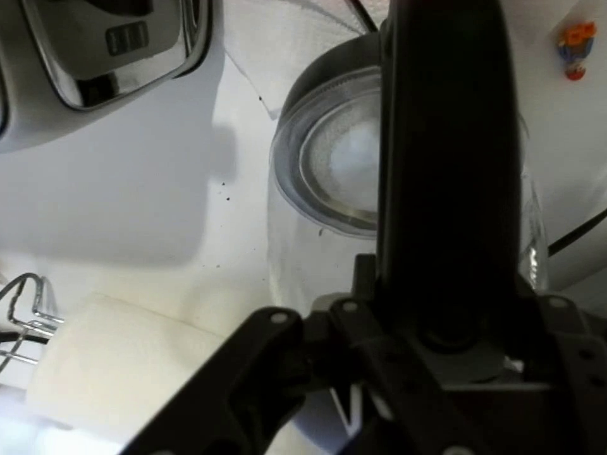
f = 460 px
Input: what is distance of the spot at pixel (38, 124) to the camera
Output: 19.1 cm
Input: Which is nearer to the camera, would you say: the spot at pixel (429, 427) or the spot at pixel (400, 234)?
Output: The spot at pixel (429, 427)
Input: whats closer to the camera the spot at pixel (228, 333) or the spot at pixel (232, 168)
Output: The spot at pixel (232, 168)
Input: Given the spot at pixel (69, 162) and the spot at pixel (101, 312), return the one closer to the camera.
Output: The spot at pixel (69, 162)
Input: Checking: how far is the spot at pixel (429, 427) from the spot at pixel (228, 333)?
Output: 45.8 cm
Input: Judging from the image, how far is the spot at pixel (232, 168) from the spot at pixel (69, 162)?
Output: 14.0 cm
